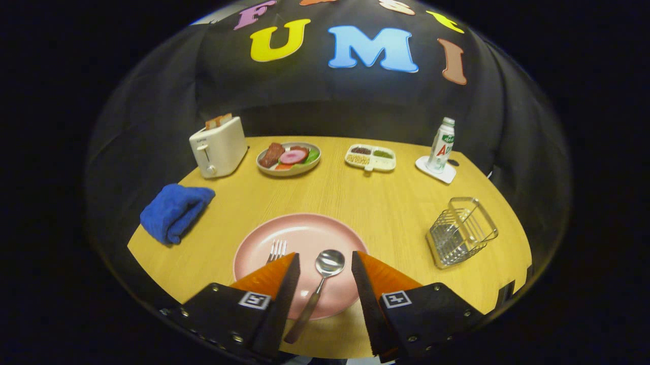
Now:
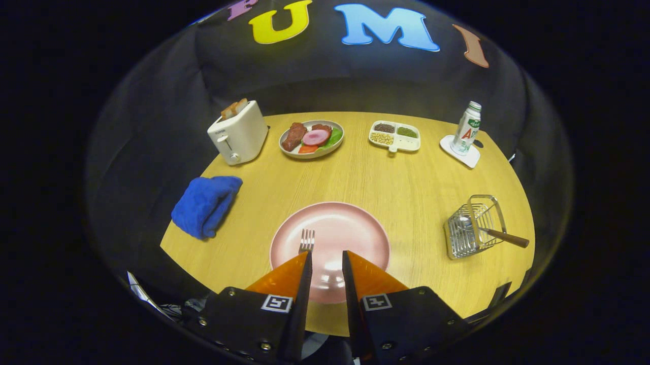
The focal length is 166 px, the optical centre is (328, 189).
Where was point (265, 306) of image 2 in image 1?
on the gripper
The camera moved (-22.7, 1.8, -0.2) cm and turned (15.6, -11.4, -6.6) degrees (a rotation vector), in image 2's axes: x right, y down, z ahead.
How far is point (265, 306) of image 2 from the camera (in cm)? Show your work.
Same point in image 1: it moves with the camera, so can't triangulate
Depth by eye: about 5.6 cm
